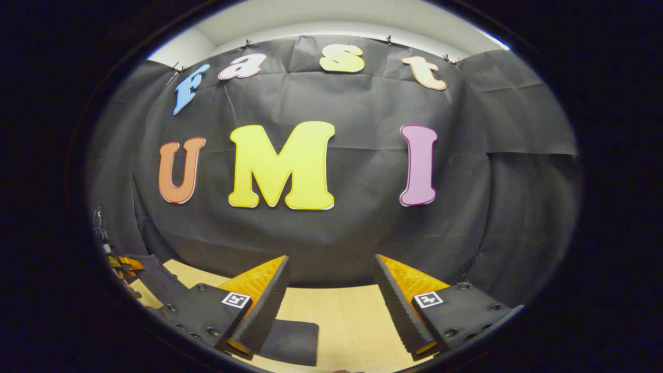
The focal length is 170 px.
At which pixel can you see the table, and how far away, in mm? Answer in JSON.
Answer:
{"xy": [346, 316], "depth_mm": 370}

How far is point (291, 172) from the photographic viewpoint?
0.520 meters

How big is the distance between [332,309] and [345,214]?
36.6 cm

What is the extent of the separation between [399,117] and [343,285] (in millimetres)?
752

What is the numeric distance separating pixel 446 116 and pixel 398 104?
222 millimetres

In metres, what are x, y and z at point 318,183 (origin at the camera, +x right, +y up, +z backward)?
(-0.045, 0.027, -0.521)

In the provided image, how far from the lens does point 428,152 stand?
48.9 centimetres

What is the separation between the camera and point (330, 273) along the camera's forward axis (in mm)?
540

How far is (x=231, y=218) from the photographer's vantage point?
0.498m

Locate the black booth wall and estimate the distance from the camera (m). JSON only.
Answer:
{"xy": [331, 228], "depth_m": 0.525}

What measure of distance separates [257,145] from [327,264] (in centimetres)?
53.2

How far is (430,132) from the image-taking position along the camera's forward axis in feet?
1.571

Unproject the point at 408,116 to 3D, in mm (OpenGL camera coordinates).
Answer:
(291, 322, -537)

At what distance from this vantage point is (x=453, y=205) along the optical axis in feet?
1.728

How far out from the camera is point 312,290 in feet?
1.692

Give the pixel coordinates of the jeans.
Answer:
[292,336]

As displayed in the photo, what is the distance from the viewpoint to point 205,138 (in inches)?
20.20
